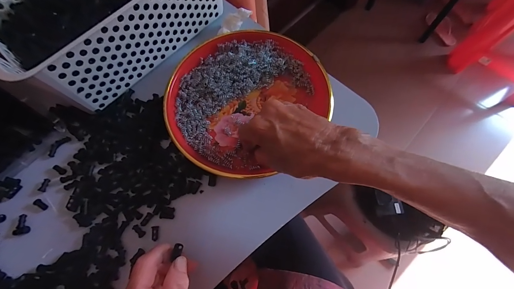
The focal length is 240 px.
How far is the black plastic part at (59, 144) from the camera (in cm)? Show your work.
Edges: (48, 156), (68, 136)
True size ≈ 3.8 cm
Apparent size = √((68 − 48)² + (156 − 136)²) = 28 px
Distance from the camera = focal length × true size / apparent size = 240 × 3.8 / 28 = 32.6 cm
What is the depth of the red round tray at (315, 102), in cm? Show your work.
Edges: (162, 106), (333, 105)
True size ≈ 23.8 cm
Apparent size = √((333 − 162)² + (106 − 105)²) = 171 px
Distance from the camera = focal length × true size / apparent size = 240 × 23.8 / 171 = 33.4 cm
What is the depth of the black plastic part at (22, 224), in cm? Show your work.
Edges: (21, 214), (21, 234)
True size ≈ 2.5 cm
Apparent size = 234 − 214 = 20 px
Distance from the camera = focal length × true size / apparent size = 240 × 2.5 / 20 = 30.0 cm
